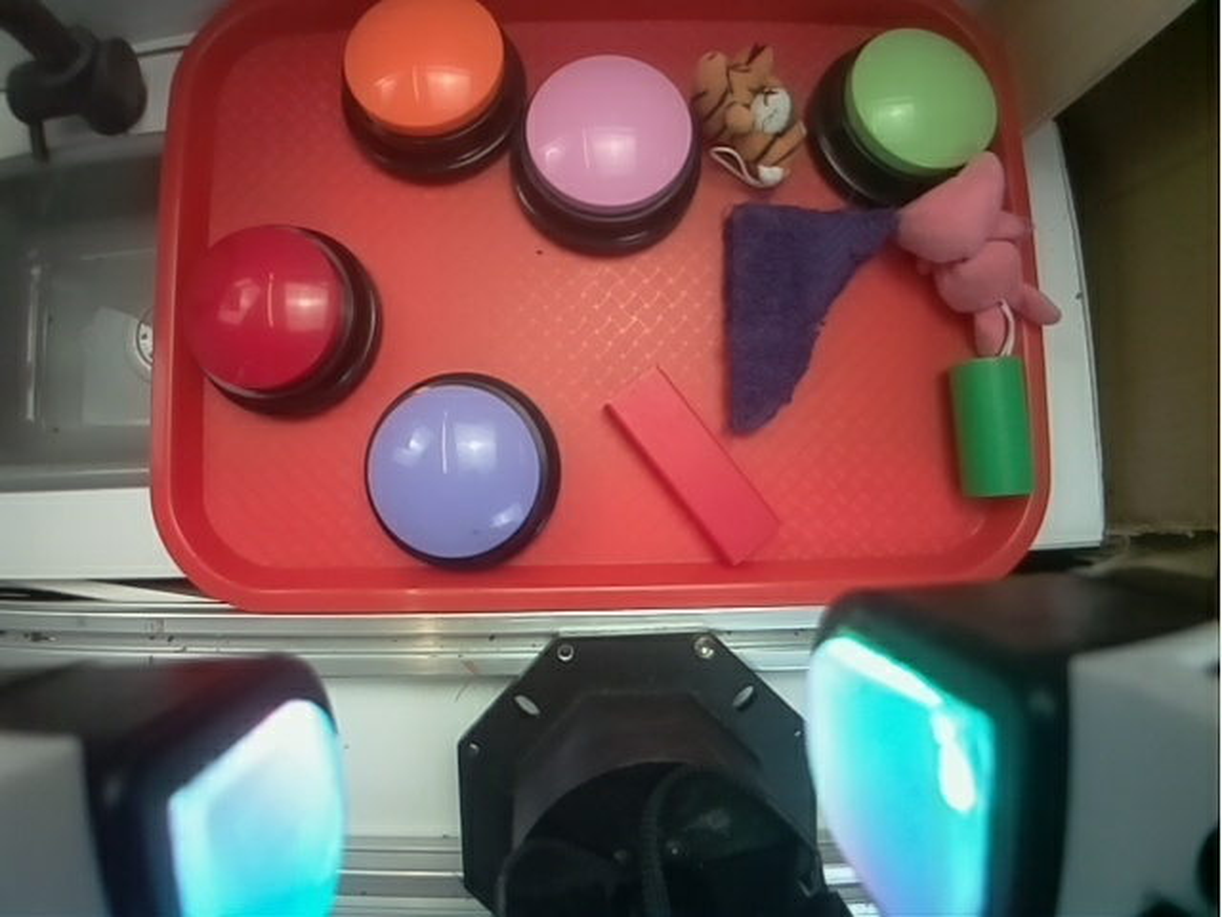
**Question:** distance from camera to the red button at (273, 312), in centimetres? Roughly is fine.
**Answer:** It's about 25 centimetres away.

**Question:** distance from camera to the long red block, in centimetres? Roughly is fine.
**Answer:** It's about 27 centimetres away.

**Question:** distance from camera to the red tray, in centimetres? Roughly is fine.
**Answer:** It's about 28 centimetres away.

**Question:** distance from camera to the lavender button at (461, 465), in centimetres? Roughly is fine.
**Answer:** It's about 25 centimetres away.

**Question:** Determine whether the lavender button at (461, 465) is narrower than 20 centimetres. True or false?
**Answer:** true

**Question:** Measure how far the red tray at (212, 518) and the red button at (273, 312) are from each other. Give it in centimetres. Roughly is fine.
**Answer:** Straight line: 10 centimetres.

